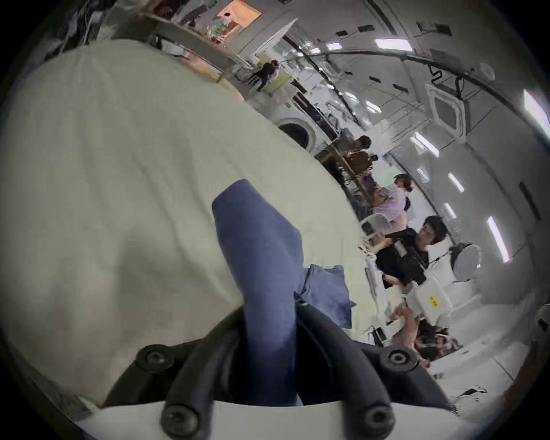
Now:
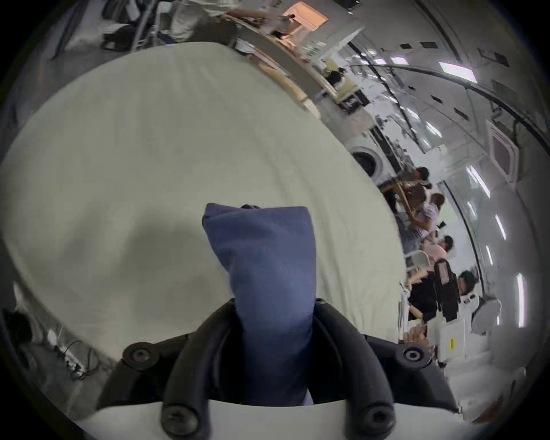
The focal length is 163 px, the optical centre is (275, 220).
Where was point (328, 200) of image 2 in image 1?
[210, 141]
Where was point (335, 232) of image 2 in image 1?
[216, 172]
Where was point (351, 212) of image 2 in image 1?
[257, 160]
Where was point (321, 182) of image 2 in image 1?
[202, 126]
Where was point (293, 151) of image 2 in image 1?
[164, 101]
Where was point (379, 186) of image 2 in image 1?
[317, 157]
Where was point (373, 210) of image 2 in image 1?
[303, 169]
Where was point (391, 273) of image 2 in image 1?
[342, 236]
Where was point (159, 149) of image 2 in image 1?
out of view
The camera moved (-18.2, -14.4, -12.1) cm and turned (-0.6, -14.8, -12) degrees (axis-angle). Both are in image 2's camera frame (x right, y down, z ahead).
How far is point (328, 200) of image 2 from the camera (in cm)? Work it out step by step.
Match in image 1: (210, 141)
Lens distortion: too large to triangulate
Depth ≈ 47.5 cm
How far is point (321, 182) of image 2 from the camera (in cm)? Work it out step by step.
Match in image 1: (202, 126)
Lens distortion: too large to triangulate
Depth ≈ 48.6 cm
